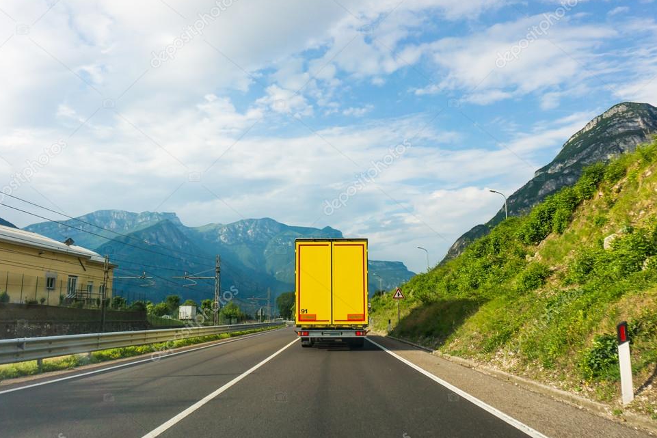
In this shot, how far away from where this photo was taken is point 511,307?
16.0 m

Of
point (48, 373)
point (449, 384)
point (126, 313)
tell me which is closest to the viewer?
point (449, 384)

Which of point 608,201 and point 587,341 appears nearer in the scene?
point 587,341

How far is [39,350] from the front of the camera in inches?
447

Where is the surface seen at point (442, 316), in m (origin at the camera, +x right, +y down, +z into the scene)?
(5.48, 4.69, 22.64)

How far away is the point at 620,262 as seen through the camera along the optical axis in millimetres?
11964

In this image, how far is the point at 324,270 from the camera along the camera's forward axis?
60.7ft

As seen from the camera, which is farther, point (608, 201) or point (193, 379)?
point (608, 201)

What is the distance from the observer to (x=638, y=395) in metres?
6.72

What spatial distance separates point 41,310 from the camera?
32250 millimetres

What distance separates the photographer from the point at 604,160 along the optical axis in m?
20.2

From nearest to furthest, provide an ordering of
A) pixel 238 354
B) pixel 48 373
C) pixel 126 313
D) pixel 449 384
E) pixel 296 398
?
pixel 296 398
pixel 449 384
pixel 48 373
pixel 238 354
pixel 126 313

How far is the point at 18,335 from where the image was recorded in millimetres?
26964

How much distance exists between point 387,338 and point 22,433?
25.4 meters

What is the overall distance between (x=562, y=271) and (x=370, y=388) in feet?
36.0

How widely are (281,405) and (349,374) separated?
4211 mm

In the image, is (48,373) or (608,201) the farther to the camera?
(608,201)

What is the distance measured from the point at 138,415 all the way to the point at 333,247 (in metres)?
12.5

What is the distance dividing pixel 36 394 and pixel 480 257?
24.1 meters

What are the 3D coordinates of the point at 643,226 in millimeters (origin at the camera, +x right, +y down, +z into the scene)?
(8629, 208, 12871)

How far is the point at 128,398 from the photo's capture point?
25.7 ft

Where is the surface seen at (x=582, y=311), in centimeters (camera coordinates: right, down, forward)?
(561, 204, 1040)

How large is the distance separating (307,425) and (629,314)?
6.45 metres
